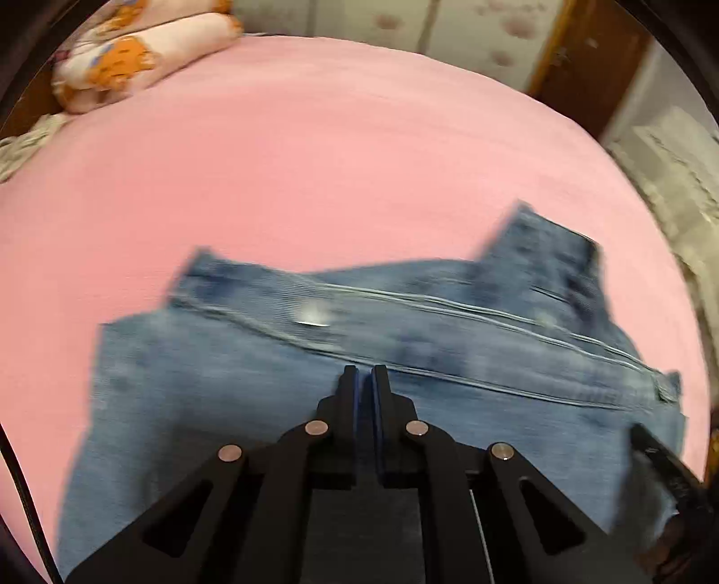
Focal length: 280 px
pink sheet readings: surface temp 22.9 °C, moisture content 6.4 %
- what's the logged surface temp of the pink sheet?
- 22.9 °C
- Give the 3D distance separating pixel (250, 282) and pixel (277, 180). Roughly is fine. Say it as you would aloud.
- Nine centimetres.
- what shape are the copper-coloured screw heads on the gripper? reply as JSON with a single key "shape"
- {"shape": "round"}
- Can you tell how far the pink bed sheet at (314, 148) is from the camera? Roughly is fine. Say it as you would aloud.
- Twenty-one centimetres.
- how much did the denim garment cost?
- I can't tell the price of the denim garment from the photo.
- Please estimate how far pixel (290, 415) lies from the pink bed sheet at (314, 148). Roughly is fine. Say it as you would aloud.
- Twenty-one centimetres.
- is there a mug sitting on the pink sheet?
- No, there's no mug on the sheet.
- what is distance of pixel (576, 435) to the camera
Roughly is fine. Say it as you would aloud.
- Eleven centimetres.
